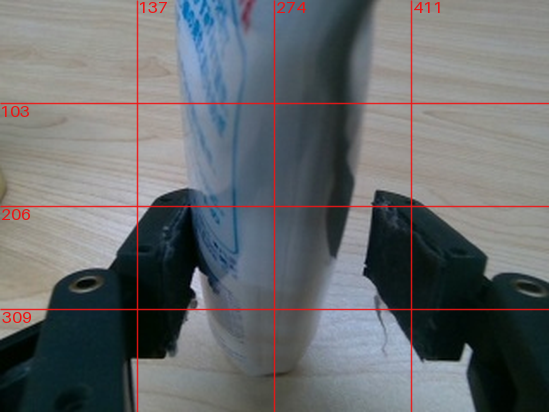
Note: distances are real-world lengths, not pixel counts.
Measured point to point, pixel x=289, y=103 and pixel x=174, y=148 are 17.2 cm apart.
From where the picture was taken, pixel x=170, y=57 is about 27.1 cm away.
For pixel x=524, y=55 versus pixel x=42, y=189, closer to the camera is pixel x=42, y=189.
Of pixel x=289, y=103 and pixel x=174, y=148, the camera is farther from pixel x=174, y=148.
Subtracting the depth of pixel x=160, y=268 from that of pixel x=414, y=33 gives 21.5 cm.
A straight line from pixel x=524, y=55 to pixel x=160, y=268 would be 30.0 cm long.
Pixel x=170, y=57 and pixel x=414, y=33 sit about 18.4 cm from each other.
